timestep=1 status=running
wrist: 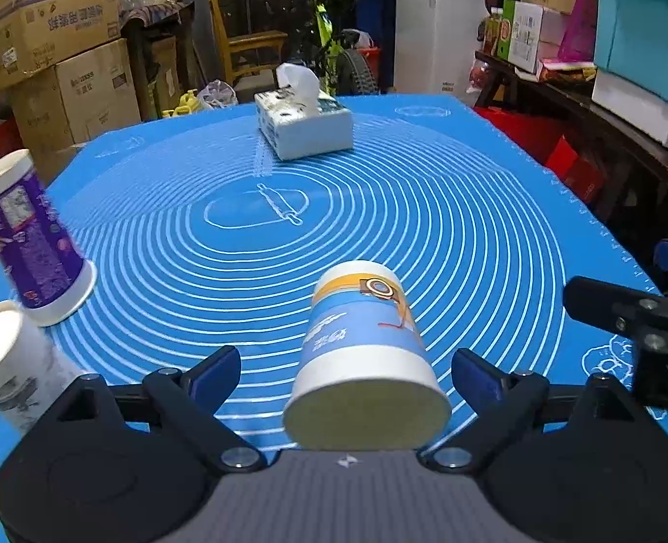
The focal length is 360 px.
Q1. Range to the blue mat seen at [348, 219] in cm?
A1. 30.3

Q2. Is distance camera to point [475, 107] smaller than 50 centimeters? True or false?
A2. false

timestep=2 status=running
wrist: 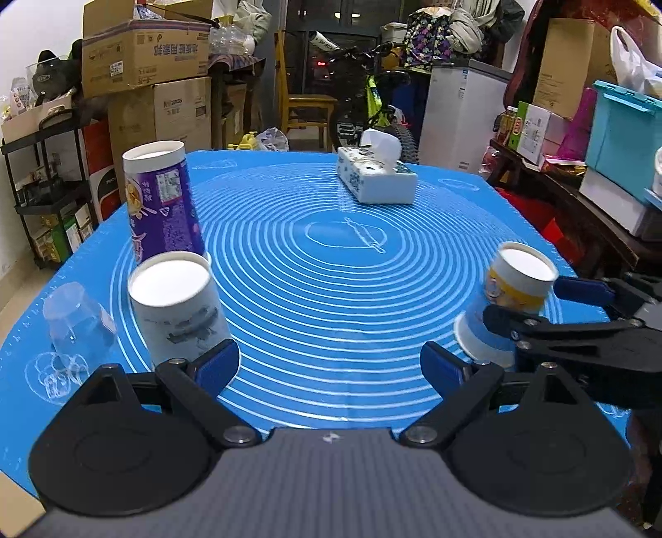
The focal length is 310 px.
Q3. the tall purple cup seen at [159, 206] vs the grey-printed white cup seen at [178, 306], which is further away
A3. tall purple cup

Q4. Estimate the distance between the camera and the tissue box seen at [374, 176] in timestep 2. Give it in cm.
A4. 41.2

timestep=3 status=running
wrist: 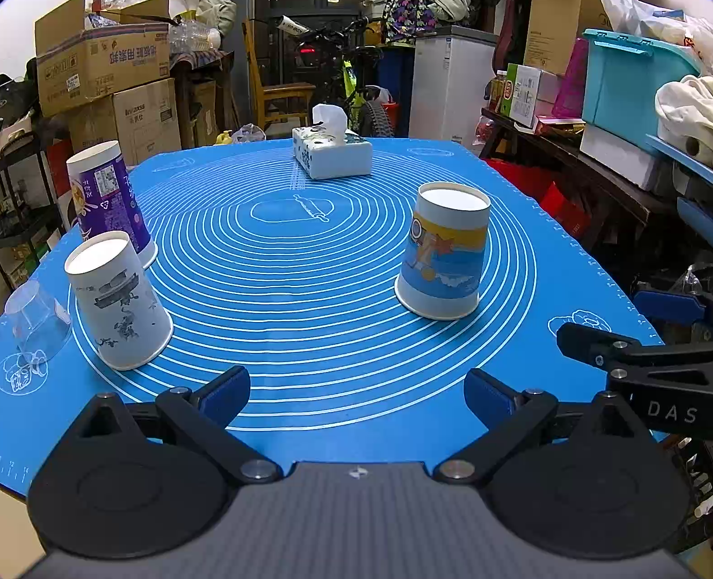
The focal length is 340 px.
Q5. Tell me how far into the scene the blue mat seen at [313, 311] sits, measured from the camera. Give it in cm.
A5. 24.7

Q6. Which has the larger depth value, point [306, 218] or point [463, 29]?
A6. point [463, 29]

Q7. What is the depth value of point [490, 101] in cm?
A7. 113.5

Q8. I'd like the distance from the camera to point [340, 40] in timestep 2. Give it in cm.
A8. 239.2

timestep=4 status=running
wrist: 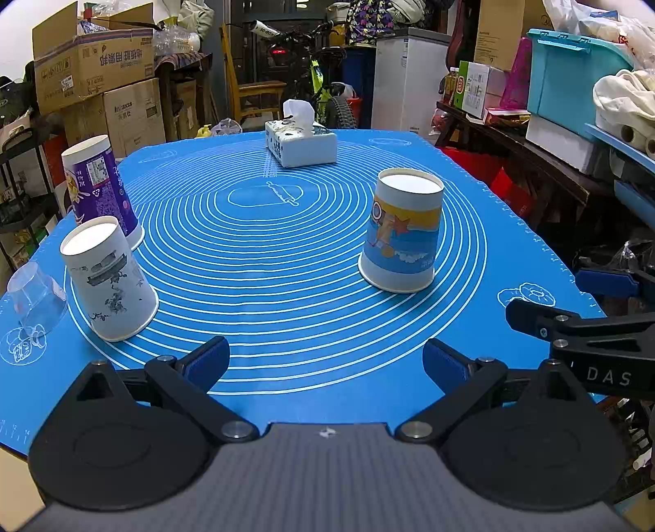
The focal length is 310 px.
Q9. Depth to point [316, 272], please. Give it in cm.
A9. 26.2

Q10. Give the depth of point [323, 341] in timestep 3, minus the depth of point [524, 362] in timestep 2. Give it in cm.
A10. 10.6

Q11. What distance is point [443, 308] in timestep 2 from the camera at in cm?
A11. 27.2

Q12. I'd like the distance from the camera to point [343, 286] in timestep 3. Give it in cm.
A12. 27.1

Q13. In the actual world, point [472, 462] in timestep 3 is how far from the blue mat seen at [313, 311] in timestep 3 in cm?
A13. 19.5

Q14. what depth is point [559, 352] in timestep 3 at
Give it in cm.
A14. 21.6

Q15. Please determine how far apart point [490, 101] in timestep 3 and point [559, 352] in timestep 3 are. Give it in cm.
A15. 128.5

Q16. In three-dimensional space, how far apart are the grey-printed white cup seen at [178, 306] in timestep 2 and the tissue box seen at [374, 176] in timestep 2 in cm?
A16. 33.6

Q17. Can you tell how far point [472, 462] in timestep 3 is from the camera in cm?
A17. 6.1

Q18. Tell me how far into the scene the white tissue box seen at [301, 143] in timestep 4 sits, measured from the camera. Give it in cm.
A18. 42.8

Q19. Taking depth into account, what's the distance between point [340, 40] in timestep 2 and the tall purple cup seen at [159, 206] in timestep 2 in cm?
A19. 308.6

